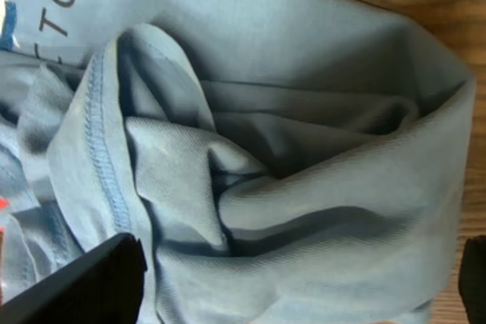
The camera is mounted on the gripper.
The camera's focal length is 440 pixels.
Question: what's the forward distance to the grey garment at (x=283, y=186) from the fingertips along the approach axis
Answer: About 5.0 cm

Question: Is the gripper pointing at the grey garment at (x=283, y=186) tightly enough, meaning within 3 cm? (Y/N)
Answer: Y

